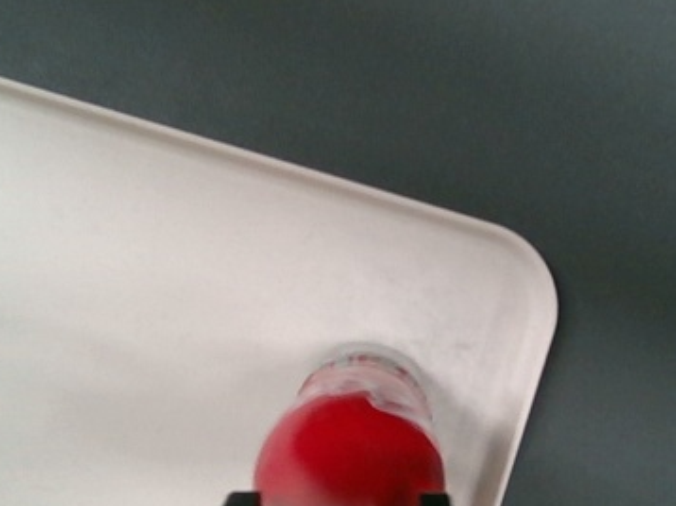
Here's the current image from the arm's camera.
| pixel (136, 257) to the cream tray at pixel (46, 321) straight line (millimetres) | 48 |
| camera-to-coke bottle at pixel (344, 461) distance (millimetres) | 162 |
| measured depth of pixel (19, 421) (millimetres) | 311 |
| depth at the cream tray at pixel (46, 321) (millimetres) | 313 |
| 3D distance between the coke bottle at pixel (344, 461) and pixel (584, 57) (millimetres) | 216 |
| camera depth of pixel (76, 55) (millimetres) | 320 |
